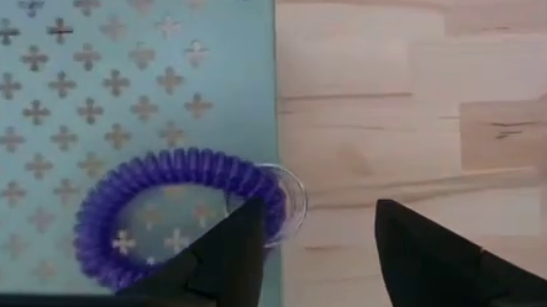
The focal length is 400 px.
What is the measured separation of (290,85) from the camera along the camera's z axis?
253mm

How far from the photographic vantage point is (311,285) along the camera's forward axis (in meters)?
0.260

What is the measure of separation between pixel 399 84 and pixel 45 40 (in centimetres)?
20.0

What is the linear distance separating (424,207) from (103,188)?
8.13 inches

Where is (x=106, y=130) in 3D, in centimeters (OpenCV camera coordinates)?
(-4.8, -0.7, 11.7)

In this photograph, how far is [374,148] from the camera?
0.255 metres

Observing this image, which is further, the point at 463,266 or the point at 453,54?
the point at 453,54

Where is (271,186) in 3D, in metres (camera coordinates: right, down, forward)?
(-0.001, 0.009, 0.109)

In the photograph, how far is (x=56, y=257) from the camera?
0.120 m

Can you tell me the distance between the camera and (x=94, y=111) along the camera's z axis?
0.117 m

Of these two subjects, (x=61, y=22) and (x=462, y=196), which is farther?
(x=462, y=196)

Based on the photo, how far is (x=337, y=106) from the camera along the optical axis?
0.832 feet

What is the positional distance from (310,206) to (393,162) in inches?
2.37

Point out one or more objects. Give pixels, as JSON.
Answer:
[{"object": "small clear ring", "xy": [285, 199]}]

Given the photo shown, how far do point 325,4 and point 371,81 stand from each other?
0.187 feet

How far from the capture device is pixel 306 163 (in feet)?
0.838

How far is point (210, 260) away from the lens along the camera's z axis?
0.071 meters
